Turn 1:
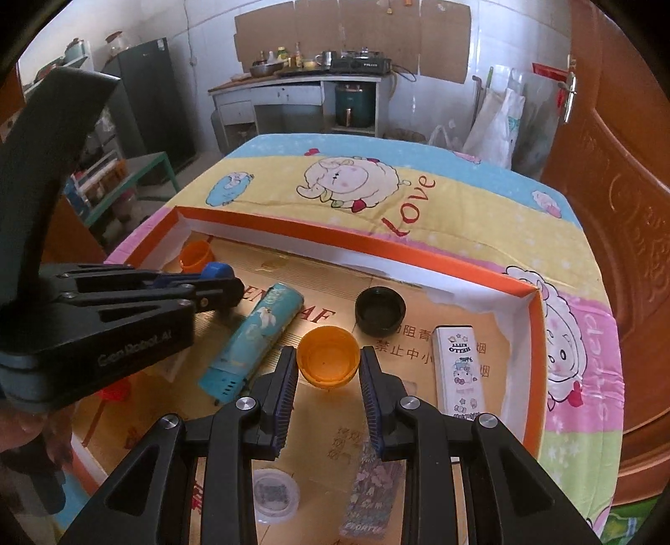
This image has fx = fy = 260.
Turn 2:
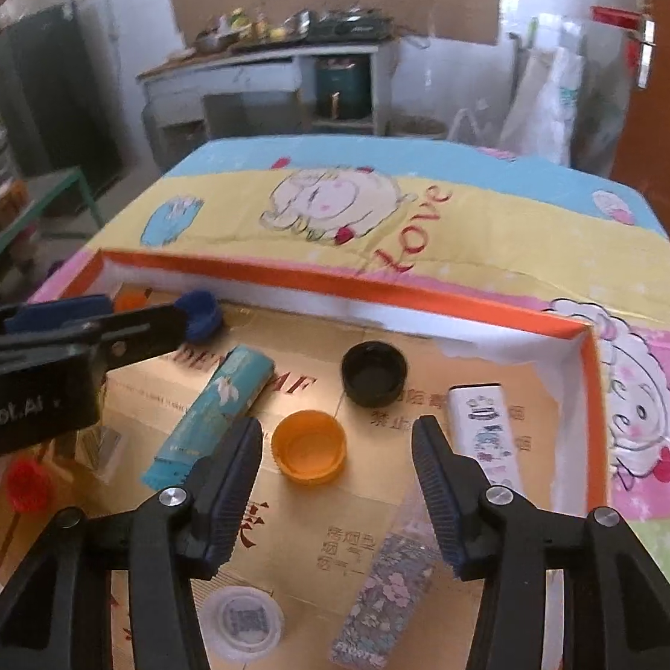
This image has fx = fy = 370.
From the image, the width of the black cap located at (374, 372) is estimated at 2.9 cm.
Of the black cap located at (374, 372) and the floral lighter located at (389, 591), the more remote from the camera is the black cap.
